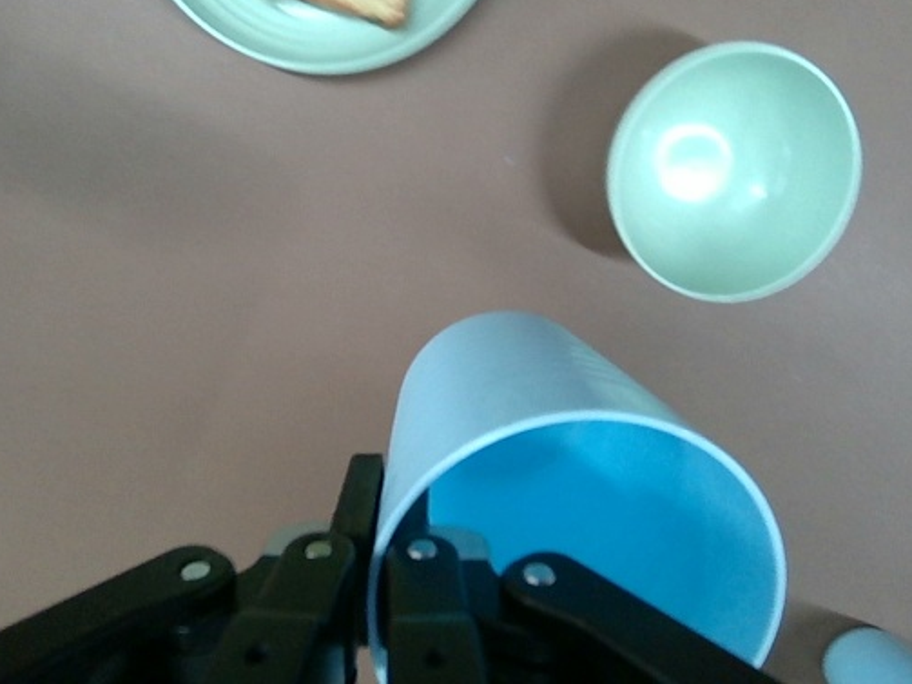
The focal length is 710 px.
How wide is the green bowl at (735, 158), so I know how far to open the claw?
Options: 0.272 m | 0.133 m
0.133 m
Estimate how far from the lens the green bowl at (735, 158) is.
Options: 0.408 m | 0.226 m | 0.069 m | 0.125 m
0.408 m
the depth at the brighter blue cup at (541, 449)?
Options: 0.453 m | 0.207 m
0.207 m
